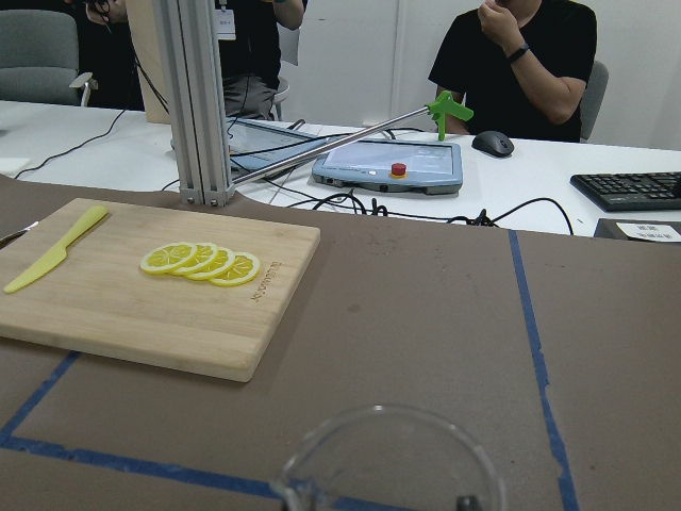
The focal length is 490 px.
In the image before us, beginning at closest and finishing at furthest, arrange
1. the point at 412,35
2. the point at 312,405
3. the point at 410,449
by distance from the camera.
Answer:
the point at 410,449, the point at 312,405, the point at 412,35

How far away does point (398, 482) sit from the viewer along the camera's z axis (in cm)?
31.6

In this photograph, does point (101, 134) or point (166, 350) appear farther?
point (101, 134)

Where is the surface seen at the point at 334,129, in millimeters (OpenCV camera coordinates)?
(-18, -320, 1264)

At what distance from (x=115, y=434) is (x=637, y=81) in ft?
8.476

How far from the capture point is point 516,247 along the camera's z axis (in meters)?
0.592

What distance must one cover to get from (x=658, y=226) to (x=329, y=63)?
197.0 centimetres

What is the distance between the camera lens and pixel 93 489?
320mm

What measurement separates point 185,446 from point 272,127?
934 mm

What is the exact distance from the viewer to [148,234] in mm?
563

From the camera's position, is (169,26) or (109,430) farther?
(169,26)

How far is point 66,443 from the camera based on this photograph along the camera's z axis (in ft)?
1.144

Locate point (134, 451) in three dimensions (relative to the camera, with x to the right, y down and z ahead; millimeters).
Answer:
(-145, 139, 344)

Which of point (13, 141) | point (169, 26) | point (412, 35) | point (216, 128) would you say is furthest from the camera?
point (412, 35)

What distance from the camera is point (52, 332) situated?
0.422 m

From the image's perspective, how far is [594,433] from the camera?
36.6 centimetres

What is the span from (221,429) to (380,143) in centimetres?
85.4

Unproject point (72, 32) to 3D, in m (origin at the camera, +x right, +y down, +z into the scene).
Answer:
(-1.253, -1.032, 2.285)

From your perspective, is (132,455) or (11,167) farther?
(11,167)

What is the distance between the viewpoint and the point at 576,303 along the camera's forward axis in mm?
501

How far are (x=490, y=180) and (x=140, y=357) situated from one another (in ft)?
2.645

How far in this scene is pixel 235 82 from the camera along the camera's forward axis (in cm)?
150.7

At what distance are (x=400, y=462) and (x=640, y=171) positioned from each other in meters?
1.012
